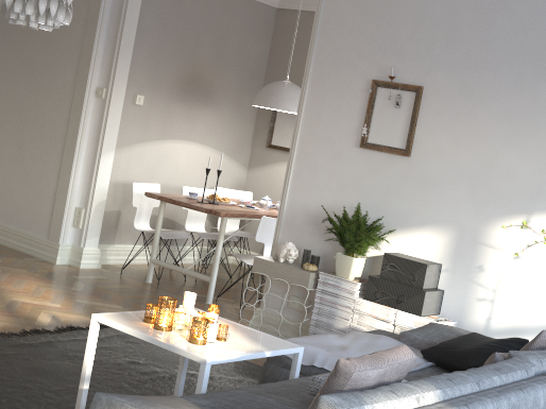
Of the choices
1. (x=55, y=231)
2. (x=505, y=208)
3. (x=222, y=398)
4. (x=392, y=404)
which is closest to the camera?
(x=392, y=404)

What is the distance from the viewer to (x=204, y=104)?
9050 mm

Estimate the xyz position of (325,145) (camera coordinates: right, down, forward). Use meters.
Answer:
(0.37, -0.42, 6.56)

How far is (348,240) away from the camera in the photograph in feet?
20.0

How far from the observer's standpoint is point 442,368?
476cm

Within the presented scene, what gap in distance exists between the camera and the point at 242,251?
31.9 feet

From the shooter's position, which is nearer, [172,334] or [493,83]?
[172,334]

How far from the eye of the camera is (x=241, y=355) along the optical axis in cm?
404

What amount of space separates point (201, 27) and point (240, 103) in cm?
98

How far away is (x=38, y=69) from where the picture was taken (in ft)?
27.3

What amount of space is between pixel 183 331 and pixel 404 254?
225 centimetres

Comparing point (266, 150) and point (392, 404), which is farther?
point (266, 150)

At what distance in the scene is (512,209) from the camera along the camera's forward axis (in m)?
5.69

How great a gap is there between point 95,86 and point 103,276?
1.60m

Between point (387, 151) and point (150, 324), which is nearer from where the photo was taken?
point (150, 324)

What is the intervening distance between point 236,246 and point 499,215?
4.44 m

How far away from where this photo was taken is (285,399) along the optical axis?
12.1 feet

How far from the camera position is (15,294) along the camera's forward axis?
6631 mm

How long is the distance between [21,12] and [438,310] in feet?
10.3

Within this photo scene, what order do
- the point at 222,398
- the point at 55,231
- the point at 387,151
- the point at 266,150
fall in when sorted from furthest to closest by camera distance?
the point at 266,150, the point at 55,231, the point at 387,151, the point at 222,398

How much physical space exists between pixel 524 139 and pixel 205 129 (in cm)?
412

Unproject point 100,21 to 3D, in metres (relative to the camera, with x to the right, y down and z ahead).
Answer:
(-1.44, -1.53, 7.88)

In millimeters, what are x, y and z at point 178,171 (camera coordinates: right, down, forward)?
(-890, -315, 8966)
